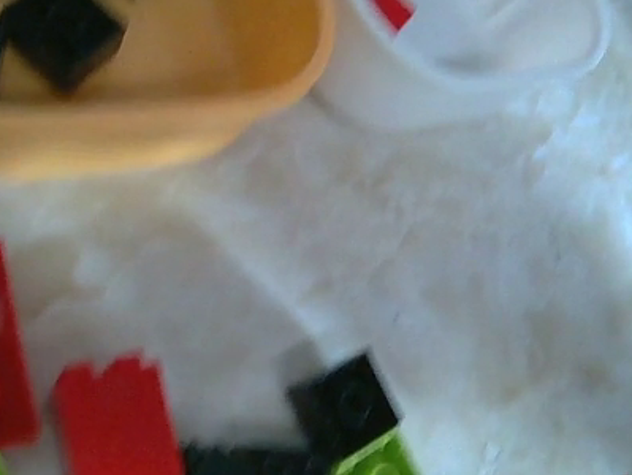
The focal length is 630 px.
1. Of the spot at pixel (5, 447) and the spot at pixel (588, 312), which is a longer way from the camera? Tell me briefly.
the spot at pixel (588, 312)
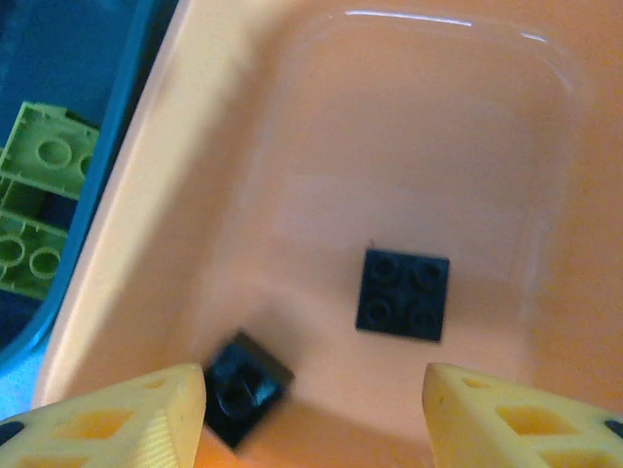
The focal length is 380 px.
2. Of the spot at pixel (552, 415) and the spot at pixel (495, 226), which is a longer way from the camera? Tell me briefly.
the spot at pixel (495, 226)
